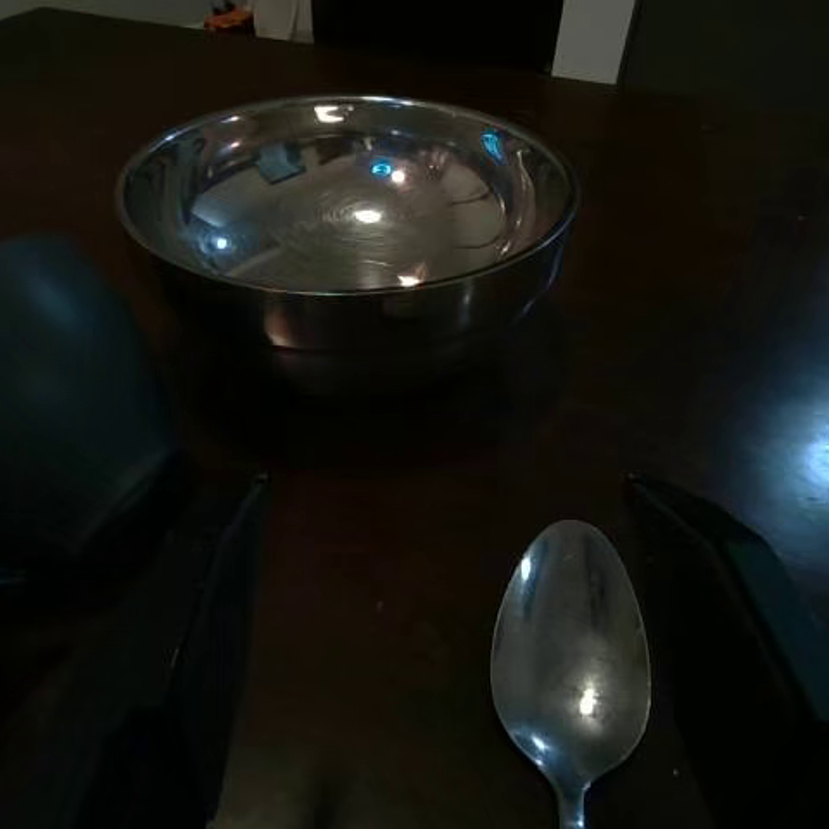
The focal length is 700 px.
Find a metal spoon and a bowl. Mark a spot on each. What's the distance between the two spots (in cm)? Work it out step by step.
Metal spoon: pixel (572, 648), depth ≈ 16.4 cm
Bowl: pixel (346, 190), depth ≈ 29.3 cm
Offset in the image plane ≈ 15.8 cm
Depth offset = 29.3 − 16.4 = 12.9 cm
Total distance = √(offset in the image plane² + depth offset²) = √(15.8² + 12.9²) = 20.4 cm
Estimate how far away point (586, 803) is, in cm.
14.8
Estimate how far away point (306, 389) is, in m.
0.222
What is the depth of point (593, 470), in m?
0.237
